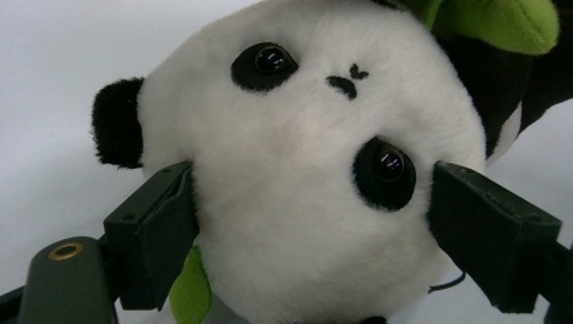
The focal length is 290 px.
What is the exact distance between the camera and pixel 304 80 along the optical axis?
0.280ft

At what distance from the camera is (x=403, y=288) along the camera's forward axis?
0.278ft

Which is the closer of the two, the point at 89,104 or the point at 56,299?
the point at 56,299

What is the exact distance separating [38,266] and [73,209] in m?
0.110

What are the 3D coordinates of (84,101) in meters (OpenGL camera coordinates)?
(-0.127, 0.038, -0.182)

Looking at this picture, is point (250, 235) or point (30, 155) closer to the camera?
point (250, 235)

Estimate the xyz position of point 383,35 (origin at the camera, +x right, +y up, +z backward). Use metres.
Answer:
(0.028, 0.037, -0.086)

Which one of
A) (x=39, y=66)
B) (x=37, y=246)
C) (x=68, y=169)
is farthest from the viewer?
(x=39, y=66)

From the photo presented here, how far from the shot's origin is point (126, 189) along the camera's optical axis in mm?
155

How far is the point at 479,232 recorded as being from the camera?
66mm

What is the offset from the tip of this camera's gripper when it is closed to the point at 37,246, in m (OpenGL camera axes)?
(-0.121, -0.030, -0.017)

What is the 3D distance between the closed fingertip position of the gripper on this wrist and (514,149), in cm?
24.9

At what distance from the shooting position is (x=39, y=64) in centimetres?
19.1

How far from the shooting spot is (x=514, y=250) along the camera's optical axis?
5.7cm

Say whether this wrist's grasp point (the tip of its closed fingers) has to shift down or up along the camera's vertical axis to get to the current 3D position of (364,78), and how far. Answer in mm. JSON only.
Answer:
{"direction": "up", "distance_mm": 32}

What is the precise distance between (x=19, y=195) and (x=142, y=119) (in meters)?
0.092

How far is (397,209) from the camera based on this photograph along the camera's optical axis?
3.15 inches

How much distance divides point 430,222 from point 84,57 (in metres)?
0.238

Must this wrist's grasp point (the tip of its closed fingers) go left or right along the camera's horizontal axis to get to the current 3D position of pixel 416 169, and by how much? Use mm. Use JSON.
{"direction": "right", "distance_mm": 27}

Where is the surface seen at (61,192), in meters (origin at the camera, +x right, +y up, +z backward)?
(-0.113, -0.015, -0.146)

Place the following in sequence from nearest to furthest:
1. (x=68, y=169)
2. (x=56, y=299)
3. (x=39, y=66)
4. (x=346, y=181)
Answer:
(x=56, y=299) < (x=346, y=181) < (x=68, y=169) < (x=39, y=66)

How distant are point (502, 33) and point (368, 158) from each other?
0.060 metres

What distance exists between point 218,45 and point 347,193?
0.194 ft

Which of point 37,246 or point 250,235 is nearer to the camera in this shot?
point 250,235

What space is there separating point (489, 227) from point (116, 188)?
0.531ft

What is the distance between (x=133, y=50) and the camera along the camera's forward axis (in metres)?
0.221

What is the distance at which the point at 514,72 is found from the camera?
101 millimetres
